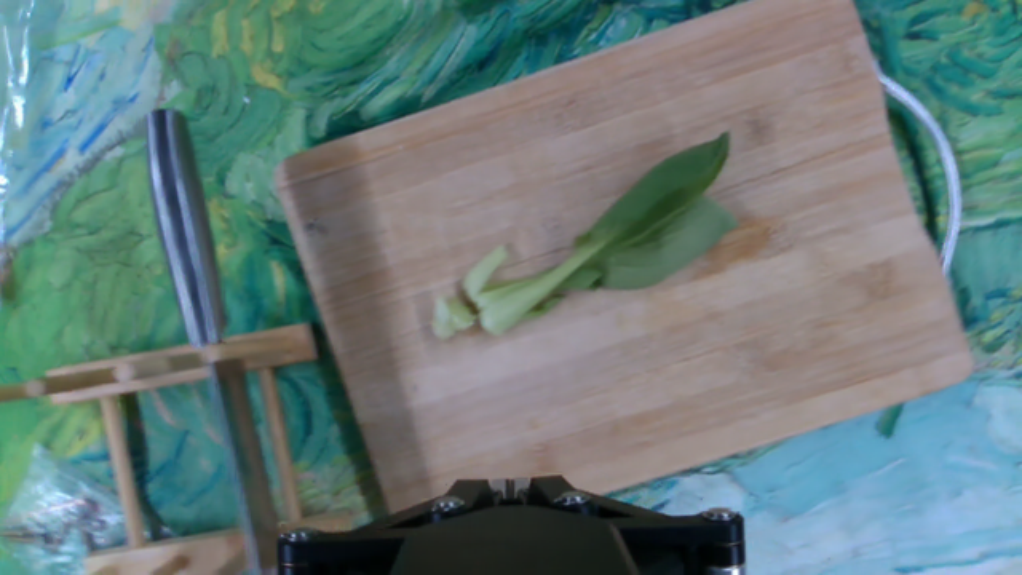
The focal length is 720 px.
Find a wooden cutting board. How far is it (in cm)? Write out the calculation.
Location: (800, 333)
Edge pixels: (341, 363), (902, 176)
Apparent size = √((902 − 341)² + (363 − 176)²) = 591 px
Actual size ≈ 33.2 cm
Depth = focal length × actual size ÷ apparent size = 720 × 33.2 ÷ 591 = 40.4 cm
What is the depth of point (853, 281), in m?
0.402
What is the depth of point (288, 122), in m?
0.432
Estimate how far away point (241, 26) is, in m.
0.434
